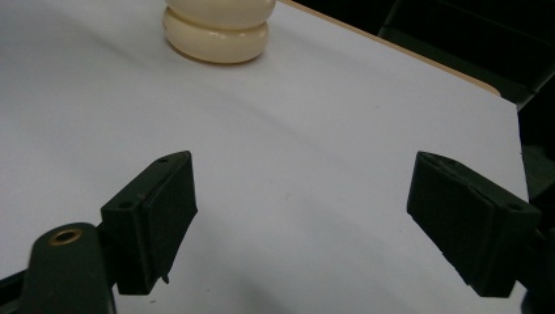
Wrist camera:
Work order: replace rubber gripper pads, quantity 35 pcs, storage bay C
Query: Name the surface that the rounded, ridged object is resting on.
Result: A white tabletop.
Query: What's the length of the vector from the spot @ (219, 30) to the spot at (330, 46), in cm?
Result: roughly 16.4 centimeters
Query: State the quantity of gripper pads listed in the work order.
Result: The work order lists 35 pcs of rubber gripper pads.
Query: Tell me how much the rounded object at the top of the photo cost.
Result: I can't tell its price from the photo.
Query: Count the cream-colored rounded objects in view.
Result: There is one cream-colored rounded object.
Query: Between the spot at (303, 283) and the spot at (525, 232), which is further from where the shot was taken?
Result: the spot at (303, 283)
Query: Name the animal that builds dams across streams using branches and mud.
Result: The beaver.
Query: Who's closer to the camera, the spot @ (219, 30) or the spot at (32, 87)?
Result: the spot at (32, 87)
